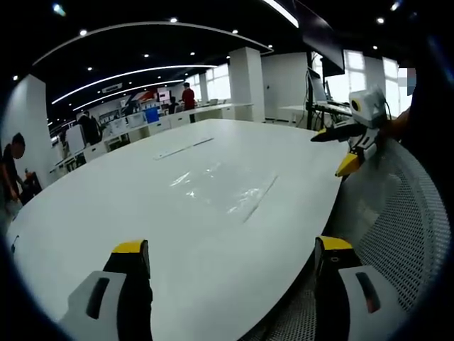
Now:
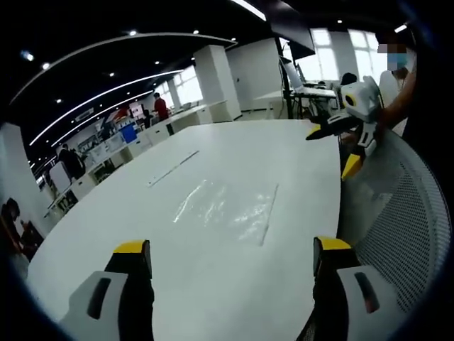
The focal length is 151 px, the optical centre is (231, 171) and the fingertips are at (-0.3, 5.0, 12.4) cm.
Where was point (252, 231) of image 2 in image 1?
[240, 208]
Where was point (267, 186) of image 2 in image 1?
[266, 174]
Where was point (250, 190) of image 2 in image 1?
[249, 175]
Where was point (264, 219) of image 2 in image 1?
[254, 200]
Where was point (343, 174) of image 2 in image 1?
[339, 170]
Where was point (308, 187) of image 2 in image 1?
[305, 182]
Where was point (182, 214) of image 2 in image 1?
[178, 185]
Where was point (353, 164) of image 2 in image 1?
[350, 161]
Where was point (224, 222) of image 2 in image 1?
[217, 198]
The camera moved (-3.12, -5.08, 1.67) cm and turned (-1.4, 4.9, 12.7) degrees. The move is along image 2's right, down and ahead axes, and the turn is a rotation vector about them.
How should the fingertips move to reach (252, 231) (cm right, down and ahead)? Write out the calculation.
Match in image 1: (240, 208)
Lens distortion: too large to triangulate
Depth ≈ 26.1 cm
Right of the camera ≈ 3.8 cm
Down from the camera ≈ 11.0 cm
From the fingertips = (right, down, depth) − fingertips = (3.8, 11.0, 26.1) − (-0.3, 5.0, 12.4) = (4.1, 6.0, 13.7) cm
Between the fingers? no
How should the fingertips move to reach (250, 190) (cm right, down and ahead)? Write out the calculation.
Match in image 1: (249, 175)
Lens distortion: small
Corrected for the turn = (249, 175) rotated by (1.4, -4.9, -12.7) degrees = (236, 169)
Disparity in y = 169 − 190 = -21 px
Pixels from centre = 169 − 171 = -2 px
Depth = (focal length × move down − pixels from centre × move ahead) ÷ disparity = (151 × (-5.08) − (-2) × 1.67) ÷ (-21) = (-767.08 − (-3.34)) ÷ (-21) = -763.74 ÷ (-21) = 36.4 cm
Right of the camera = (x − centre x) × depth ÷ focal length = (250 − 231) × 36.4 ÷ 151 = 4.6 cm
Down from the camera = (y − centre y) × depth ÷ focal length = (190 − 171) × 36.4 ÷ 151 = 4.6 cm
From the fingertips = (right, down, depth) − fingertips = (4.6, 4.6, 36.4) − (-0.3, 5.0, 12.4) = (4.9, -0.4, 24.0) cm
Between the fingers? no
